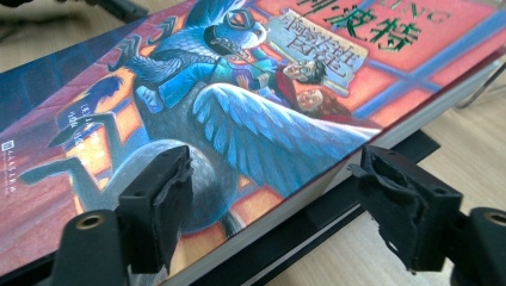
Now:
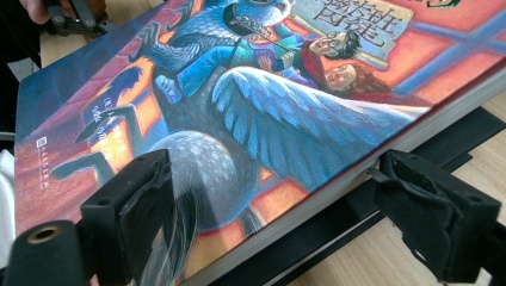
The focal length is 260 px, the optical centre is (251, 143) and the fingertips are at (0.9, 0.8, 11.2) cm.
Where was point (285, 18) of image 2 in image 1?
[261, 43]
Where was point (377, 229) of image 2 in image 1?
[338, 236]
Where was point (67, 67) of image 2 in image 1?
[39, 71]
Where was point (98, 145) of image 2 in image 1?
[74, 151]
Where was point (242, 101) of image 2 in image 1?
[222, 115]
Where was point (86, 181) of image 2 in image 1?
[59, 186]
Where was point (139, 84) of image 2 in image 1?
[119, 92]
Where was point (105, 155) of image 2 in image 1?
[82, 160]
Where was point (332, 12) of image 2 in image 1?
[302, 43]
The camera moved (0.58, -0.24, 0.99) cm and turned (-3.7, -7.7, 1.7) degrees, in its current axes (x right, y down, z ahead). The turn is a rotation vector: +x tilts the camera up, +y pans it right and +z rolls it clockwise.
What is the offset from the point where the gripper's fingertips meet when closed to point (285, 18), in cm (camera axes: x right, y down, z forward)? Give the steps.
In image 1: (261, 43)
Lens distortion: small
Corrected for the turn = (261, 43) rotated by (3.7, 7.7, -1.7) degrees = (294, 21)
Disparity in x = 294 − 285 = 9 px, too small to triangulate
Estimated depth ≈ 14.0 cm
Right of the camera = (x − centre x) × depth / focal length = (285 − 251) × 14.0 / 260 = 1.8 cm
Down from the camera = (y − centre y) × depth / focal length = (18 − 143) × 14.0 / 260 = -6.7 cm
From the fingertips = (right, down, depth) − fingertips = (1.8, -6.7, 14.0) − (0.9, 0.8, 11.2) = (0.9, -7.5, 2.8) cm
Between the fingers? no
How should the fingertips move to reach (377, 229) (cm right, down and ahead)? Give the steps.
In image 1: (338, 236)
Lens distortion: small
Corrected for the turn = (338, 236) rotated by (3.7, 7.7, -1.7) degrees = (379, 219)
Disparity in y = 219 − 229 = -10 px
Pixels from centre = 219 − 143 = 76 px
Depth = (focal length × move down − pixels from centre × move ahead) / disparity = (260 × (-0.24) − 76 × 0.99) / (-10) = (-62.4 − 75.24) / (-10) = -137.64 / (-10) = 13.8 cm
Right of the camera = (x − centre x) × depth / focal length = (377 − 251) × 13.8 / 260 = 6.7 cm
Down from the camera = (y − centre y) × depth / focal length = (229 − 143) × 13.8 / 260 = 4.6 cm
From the fingertips = (right, down, depth) − fingertips = (6.7, 4.6, 13.8) − (0.9, 0.8, 11.2) = (5.8, 3.8, 2.6) cm
Between the fingers? no
